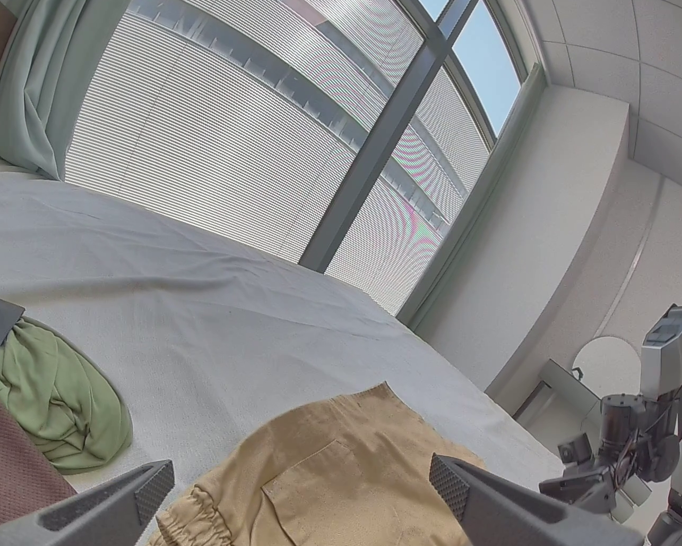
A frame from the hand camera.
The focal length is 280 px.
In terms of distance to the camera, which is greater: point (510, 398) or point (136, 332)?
Point (510, 398).
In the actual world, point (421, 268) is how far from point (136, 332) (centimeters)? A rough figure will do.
210 centimeters.
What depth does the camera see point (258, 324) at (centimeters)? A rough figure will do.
49 centimeters.
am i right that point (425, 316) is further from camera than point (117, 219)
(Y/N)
Y.
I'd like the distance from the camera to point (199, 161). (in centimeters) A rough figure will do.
100 centimeters.
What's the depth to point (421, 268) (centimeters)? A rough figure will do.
218 centimeters.
